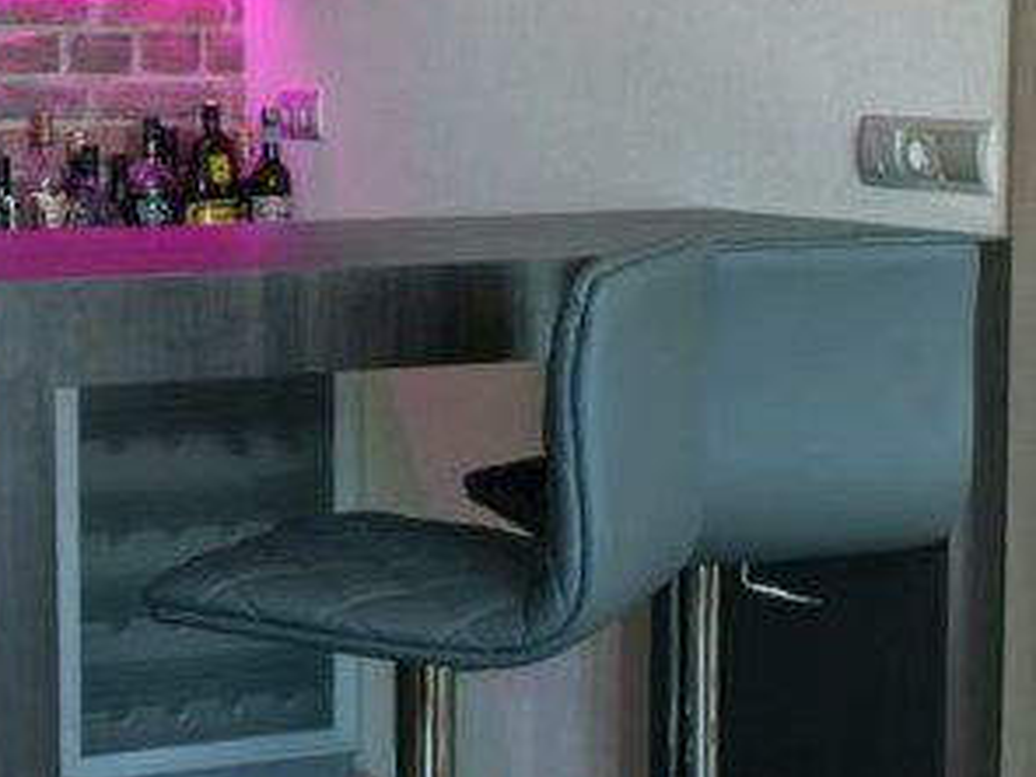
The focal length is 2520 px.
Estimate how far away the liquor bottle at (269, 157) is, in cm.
436.7
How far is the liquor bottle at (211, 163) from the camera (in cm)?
439.1
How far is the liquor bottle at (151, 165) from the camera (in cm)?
437.9
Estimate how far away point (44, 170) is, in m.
4.316
